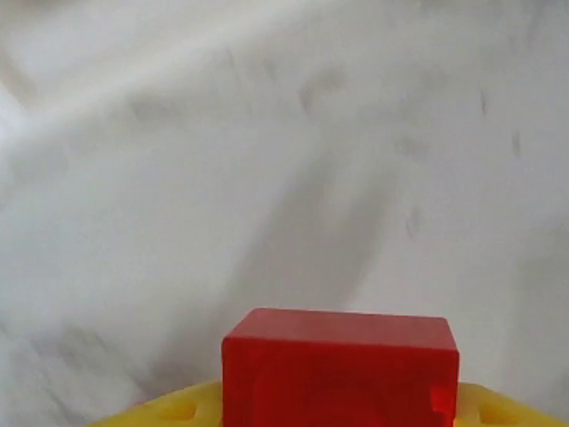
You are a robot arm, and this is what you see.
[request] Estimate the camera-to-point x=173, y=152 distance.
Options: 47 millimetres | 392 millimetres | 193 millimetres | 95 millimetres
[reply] 193 millimetres
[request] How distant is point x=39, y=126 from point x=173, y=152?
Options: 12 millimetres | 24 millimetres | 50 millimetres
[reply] 50 millimetres
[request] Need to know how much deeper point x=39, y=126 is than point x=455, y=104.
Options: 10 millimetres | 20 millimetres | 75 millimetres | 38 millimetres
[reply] 38 millimetres
